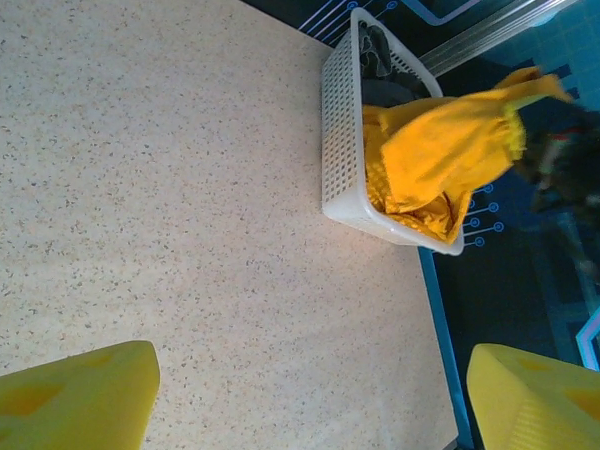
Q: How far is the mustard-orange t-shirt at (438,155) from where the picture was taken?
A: Maybe 17.5 inches.
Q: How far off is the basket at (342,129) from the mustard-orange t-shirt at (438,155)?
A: roughly 5.5 inches
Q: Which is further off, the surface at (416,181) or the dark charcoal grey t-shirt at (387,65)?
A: The dark charcoal grey t-shirt at (387,65) is further away.
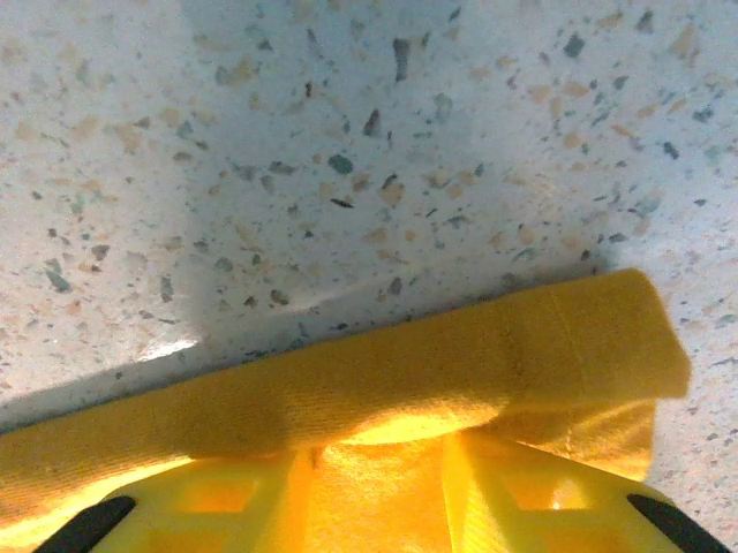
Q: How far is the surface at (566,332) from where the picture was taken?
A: Maybe 2.9 inches.
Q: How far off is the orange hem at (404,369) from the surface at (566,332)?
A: roughly 1.1 inches
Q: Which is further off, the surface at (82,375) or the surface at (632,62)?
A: The surface at (82,375) is further away.
